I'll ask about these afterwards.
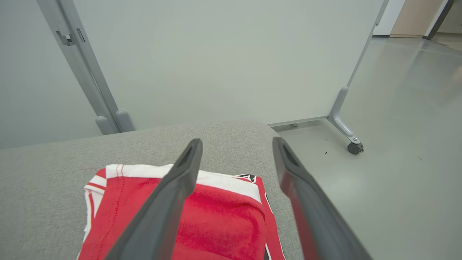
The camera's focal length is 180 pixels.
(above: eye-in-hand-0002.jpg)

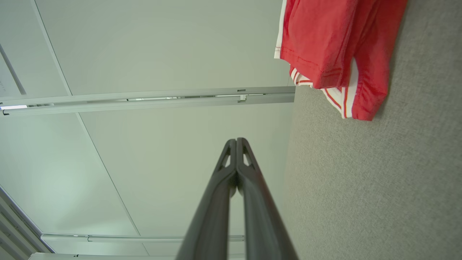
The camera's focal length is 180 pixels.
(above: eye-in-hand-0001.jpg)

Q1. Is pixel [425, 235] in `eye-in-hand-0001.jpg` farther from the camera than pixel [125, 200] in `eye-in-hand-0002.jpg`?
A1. No.

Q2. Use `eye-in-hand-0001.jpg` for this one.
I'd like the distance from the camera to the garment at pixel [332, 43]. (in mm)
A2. 119 millimeters.

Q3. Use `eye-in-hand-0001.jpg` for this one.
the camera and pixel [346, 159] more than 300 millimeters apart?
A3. No.

